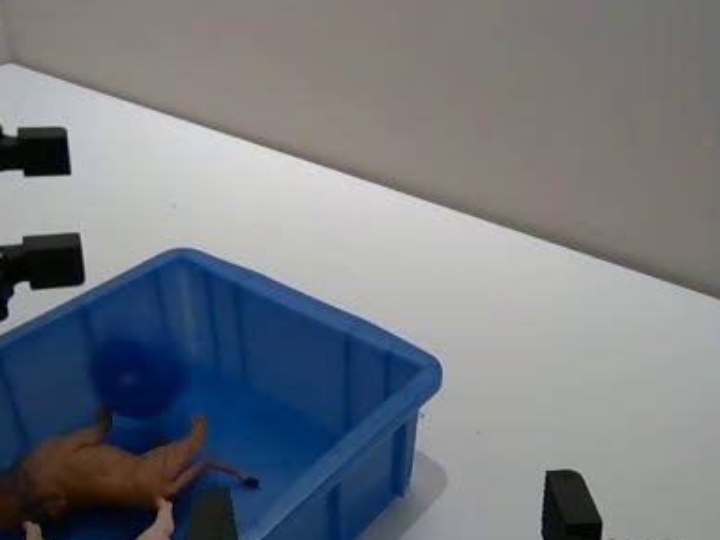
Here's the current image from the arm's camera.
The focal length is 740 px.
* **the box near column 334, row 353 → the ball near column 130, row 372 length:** 10.3cm.
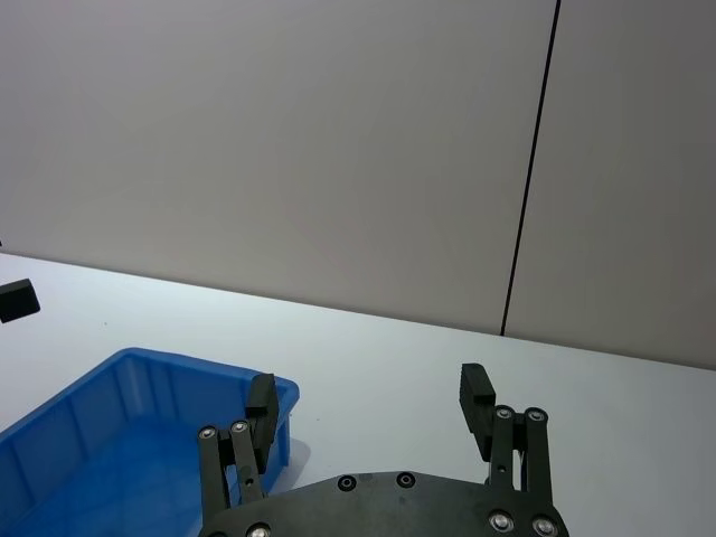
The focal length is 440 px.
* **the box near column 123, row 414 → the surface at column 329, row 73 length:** 42.9cm.
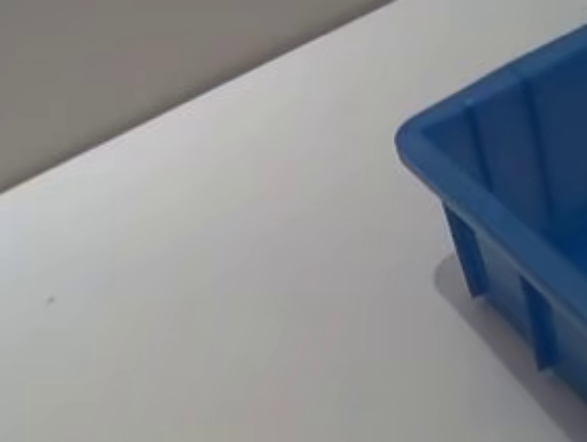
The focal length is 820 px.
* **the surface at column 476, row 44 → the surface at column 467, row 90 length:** 18.9cm.
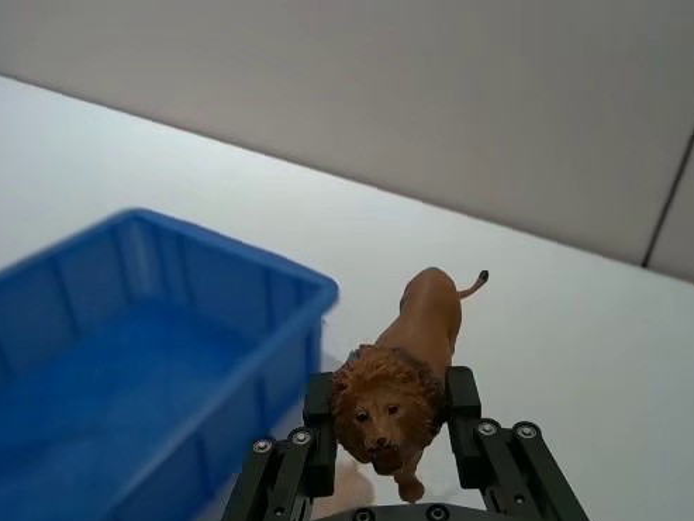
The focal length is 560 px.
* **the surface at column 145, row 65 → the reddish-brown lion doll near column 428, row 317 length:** 66.1cm.
